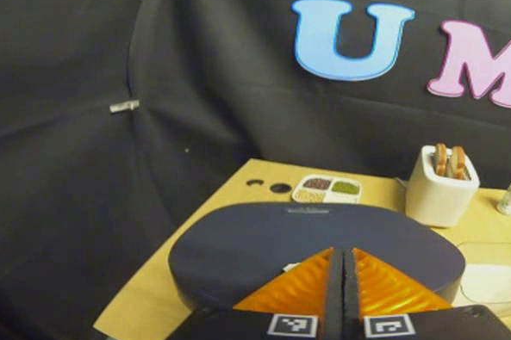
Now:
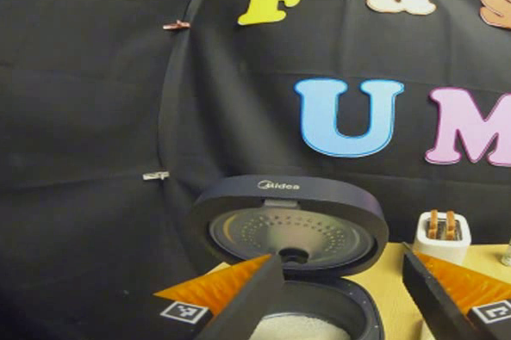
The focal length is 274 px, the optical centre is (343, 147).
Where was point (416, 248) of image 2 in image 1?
[418, 184]
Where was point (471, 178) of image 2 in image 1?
[471, 115]
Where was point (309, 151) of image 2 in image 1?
[301, 72]
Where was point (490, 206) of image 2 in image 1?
[485, 146]
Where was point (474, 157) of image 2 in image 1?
[477, 93]
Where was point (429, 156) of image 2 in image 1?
[432, 85]
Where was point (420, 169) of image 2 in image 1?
[419, 99]
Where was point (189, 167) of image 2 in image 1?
[162, 94]
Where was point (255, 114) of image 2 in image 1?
[242, 33]
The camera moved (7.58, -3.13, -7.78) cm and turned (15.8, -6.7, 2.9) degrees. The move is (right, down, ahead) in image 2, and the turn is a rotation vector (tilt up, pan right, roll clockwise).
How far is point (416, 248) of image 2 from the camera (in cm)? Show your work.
Same point in image 1: (418, 184)
Lens distortion: too large to triangulate
Depth by eye ~ 58.0 cm
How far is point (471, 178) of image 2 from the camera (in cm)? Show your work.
Same point in image 1: (471, 115)
Lens distortion: too large to triangulate
Depth by eye ~ 79.0 cm
